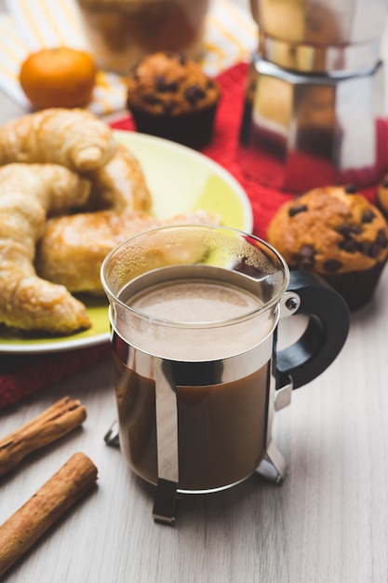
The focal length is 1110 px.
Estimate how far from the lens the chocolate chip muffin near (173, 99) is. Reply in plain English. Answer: From the viewpoint of this photo, the chocolate chip muffin near (173, 99) is 81.3 cm away.
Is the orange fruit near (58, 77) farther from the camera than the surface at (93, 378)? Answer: yes
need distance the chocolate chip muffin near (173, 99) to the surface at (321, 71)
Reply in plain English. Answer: The real-world distance between the chocolate chip muffin near (173, 99) and the surface at (321, 71) is approximately 12.3 cm.
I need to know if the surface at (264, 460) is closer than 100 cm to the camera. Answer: yes
